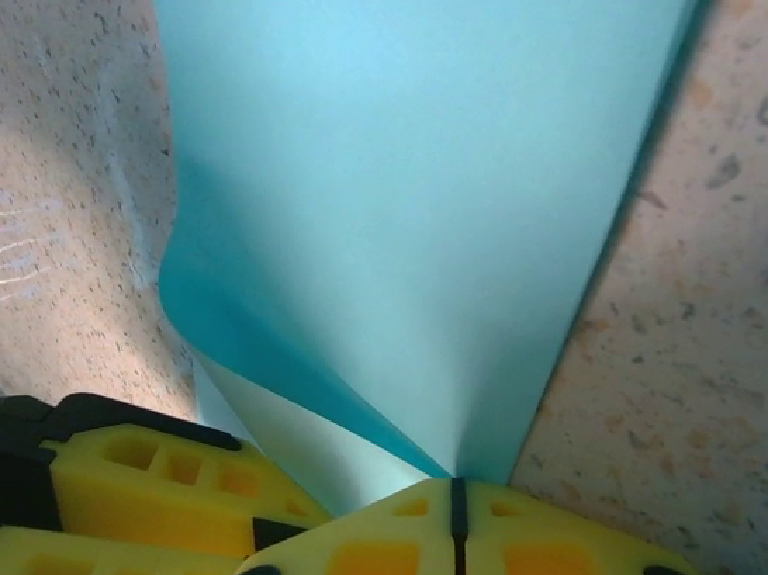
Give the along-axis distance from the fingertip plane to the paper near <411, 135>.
0.8cm from the fingertips.
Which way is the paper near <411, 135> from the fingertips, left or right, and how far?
That's 0.7cm to the left.
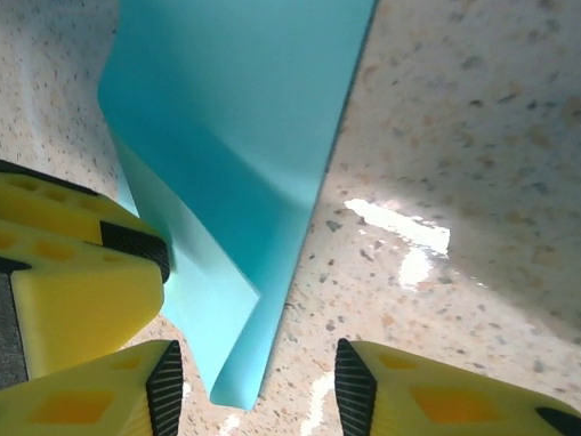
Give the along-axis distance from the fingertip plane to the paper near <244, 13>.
6.3cm from the fingertips.
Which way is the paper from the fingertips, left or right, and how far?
That's 0.4cm to the left.
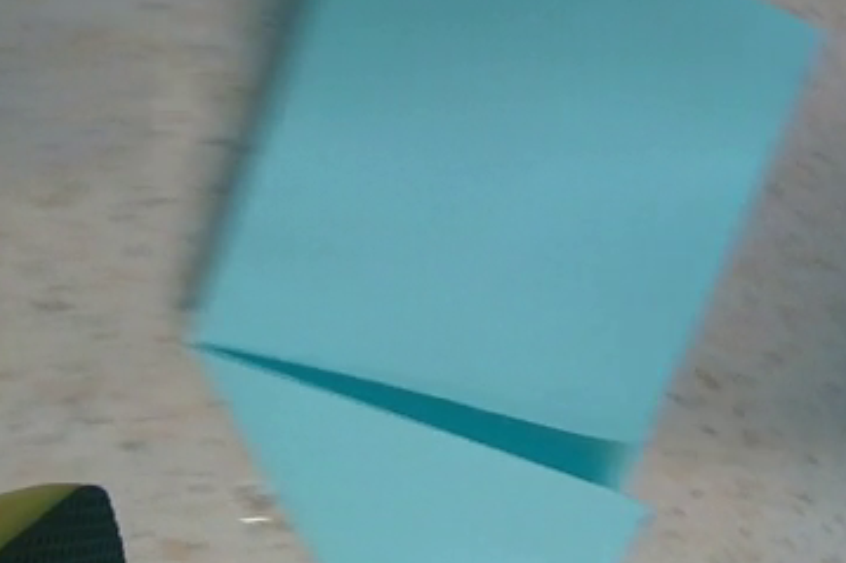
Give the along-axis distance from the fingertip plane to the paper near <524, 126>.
9.1cm from the fingertips.
